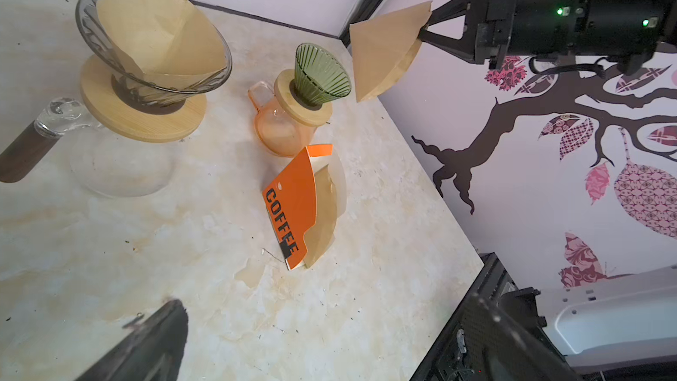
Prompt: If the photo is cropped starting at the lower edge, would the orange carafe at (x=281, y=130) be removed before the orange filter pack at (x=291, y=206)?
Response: No.

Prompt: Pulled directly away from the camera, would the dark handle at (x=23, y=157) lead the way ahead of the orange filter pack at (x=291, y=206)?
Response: No.

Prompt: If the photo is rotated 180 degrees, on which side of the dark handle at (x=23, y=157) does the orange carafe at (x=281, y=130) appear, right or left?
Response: Left.

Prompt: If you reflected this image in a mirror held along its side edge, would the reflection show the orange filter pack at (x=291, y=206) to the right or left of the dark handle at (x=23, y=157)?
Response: Left.

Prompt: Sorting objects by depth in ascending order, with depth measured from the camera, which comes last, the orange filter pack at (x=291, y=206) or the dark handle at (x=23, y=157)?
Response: The orange filter pack.

